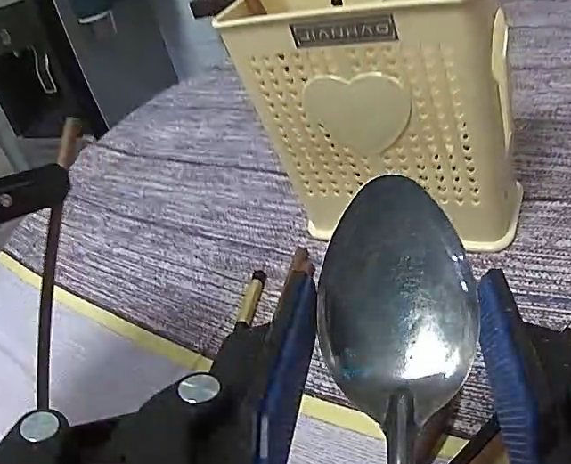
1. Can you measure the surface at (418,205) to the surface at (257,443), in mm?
70 mm.
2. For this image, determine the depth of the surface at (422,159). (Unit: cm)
26.9 cm.
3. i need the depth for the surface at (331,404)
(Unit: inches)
10.3 in.
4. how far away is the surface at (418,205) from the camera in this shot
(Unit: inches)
4.9 in.
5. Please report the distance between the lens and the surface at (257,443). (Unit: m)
0.080 m.
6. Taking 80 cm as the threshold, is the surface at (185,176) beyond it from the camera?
No.
